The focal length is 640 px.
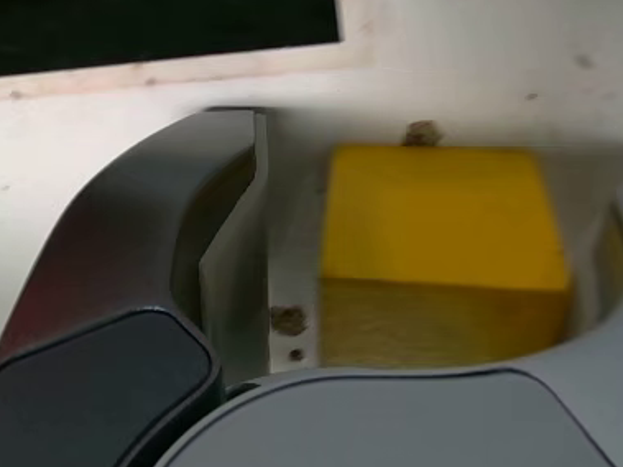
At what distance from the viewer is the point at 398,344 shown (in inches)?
4.48

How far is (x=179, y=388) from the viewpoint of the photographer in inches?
2.64

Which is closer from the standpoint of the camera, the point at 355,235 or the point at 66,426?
the point at 66,426

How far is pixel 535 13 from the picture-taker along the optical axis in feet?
0.377

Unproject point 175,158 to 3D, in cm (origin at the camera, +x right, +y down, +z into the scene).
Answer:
(-2.2, -1.2, 9.9)

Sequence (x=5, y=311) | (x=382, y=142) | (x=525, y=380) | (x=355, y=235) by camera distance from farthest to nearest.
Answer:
(x=5, y=311) → (x=382, y=142) → (x=355, y=235) → (x=525, y=380)

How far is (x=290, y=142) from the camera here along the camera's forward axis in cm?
13.6

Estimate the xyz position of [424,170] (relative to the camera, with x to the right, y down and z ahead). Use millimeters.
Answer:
(22, -12, 127)

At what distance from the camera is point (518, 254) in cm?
10.9

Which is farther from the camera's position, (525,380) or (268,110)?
(268,110)

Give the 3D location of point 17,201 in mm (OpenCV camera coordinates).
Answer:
(-74, -8, 154)

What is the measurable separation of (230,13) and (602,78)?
2.74 inches

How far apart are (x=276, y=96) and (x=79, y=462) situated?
8.6cm

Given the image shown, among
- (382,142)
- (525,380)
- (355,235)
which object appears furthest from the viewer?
(382,142)

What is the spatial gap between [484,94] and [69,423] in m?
0.096

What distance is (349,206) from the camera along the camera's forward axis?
119mm

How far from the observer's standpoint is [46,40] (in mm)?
124

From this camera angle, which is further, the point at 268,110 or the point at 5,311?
the point at 5,311

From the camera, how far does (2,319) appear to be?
0.186 m

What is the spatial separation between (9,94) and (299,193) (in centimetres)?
6.8

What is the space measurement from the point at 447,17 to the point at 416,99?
0.017 metres

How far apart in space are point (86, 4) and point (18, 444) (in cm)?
8.8

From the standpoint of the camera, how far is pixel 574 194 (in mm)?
140
